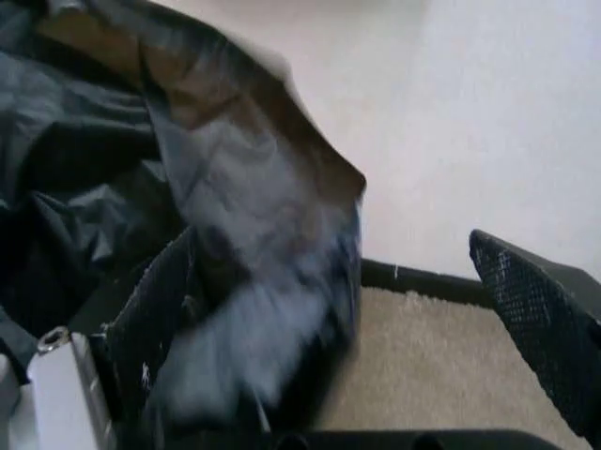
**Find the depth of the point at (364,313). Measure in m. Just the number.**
0.553

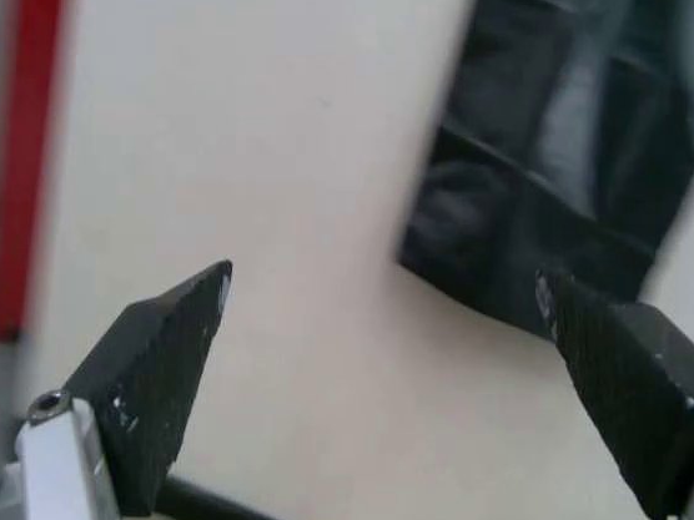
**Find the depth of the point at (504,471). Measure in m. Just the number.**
0.557

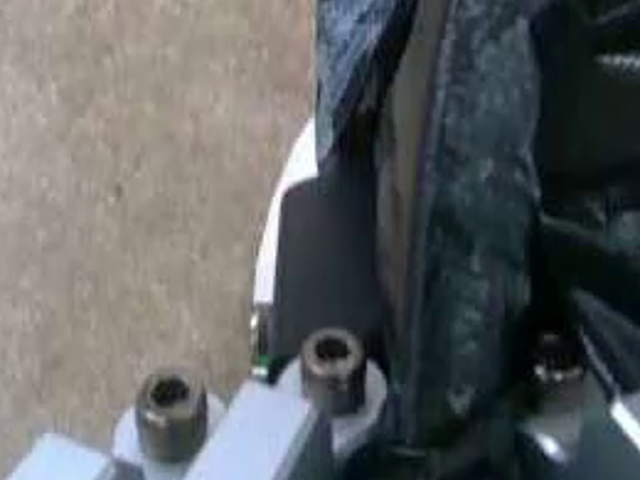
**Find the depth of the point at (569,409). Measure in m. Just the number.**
0.098

